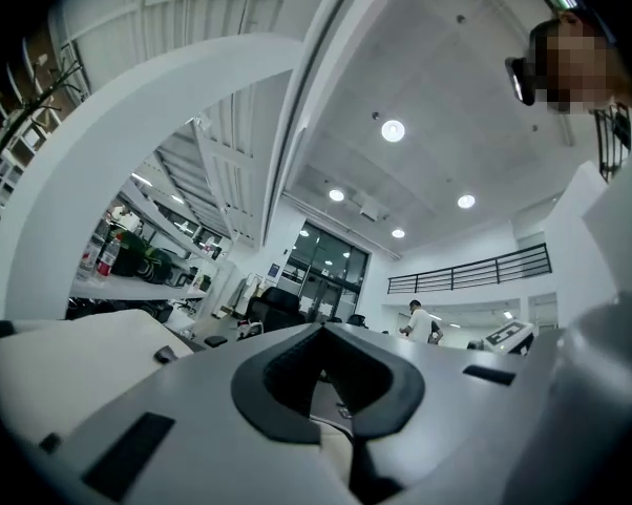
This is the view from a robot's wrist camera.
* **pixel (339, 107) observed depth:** 3.3 m.
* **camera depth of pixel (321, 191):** 6.3 m.
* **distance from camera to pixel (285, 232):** 6.0 m.
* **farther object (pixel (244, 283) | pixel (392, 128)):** Pixel (244, 283).
